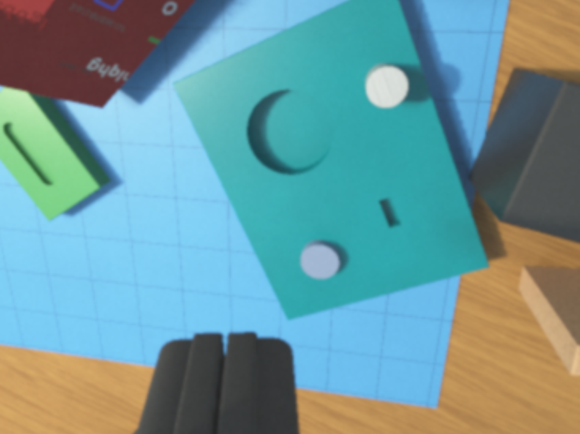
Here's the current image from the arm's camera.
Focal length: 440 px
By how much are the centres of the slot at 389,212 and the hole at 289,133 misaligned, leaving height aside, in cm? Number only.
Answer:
6.9
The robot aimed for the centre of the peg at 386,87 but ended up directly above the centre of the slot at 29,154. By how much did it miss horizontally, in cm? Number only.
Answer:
21.3
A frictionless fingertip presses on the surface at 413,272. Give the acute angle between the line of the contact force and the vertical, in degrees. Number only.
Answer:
0
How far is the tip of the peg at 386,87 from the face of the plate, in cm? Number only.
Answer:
2.1
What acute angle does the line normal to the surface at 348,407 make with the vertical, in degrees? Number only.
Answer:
0
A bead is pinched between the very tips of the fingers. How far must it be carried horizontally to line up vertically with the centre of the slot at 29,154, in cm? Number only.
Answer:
16.6
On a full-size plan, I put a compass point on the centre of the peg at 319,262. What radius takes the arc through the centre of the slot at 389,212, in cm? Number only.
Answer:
4.7
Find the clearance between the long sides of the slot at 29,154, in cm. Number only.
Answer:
1.0
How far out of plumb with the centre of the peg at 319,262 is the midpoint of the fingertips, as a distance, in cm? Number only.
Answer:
5.2
